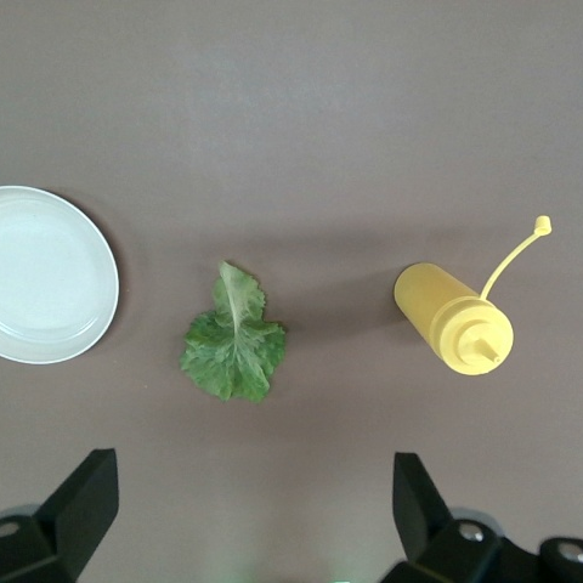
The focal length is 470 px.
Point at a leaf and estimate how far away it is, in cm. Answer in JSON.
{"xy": [235, 349], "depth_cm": 53.4}
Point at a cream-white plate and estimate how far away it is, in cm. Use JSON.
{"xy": [24, 267], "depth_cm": 52.4}
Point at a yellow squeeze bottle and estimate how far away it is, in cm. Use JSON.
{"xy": [467, 330], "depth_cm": 37.2}
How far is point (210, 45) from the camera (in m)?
0.47
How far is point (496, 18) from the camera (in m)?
0.46
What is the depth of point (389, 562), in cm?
64.5
